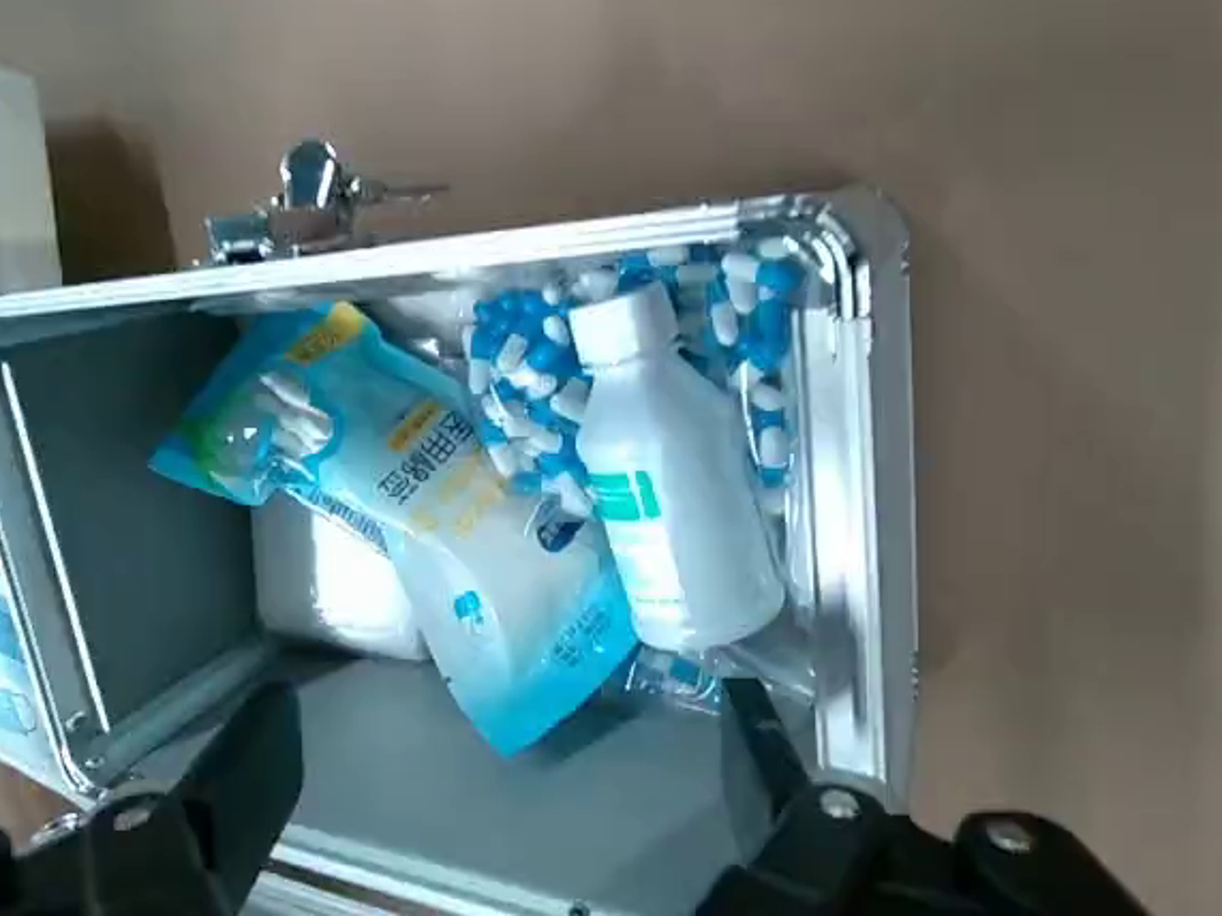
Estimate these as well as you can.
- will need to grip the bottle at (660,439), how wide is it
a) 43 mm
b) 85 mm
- a)
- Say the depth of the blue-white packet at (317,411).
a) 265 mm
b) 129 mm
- a)
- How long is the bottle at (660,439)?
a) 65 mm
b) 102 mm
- b)
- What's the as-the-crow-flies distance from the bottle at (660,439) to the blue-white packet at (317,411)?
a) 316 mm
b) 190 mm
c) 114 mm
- c)
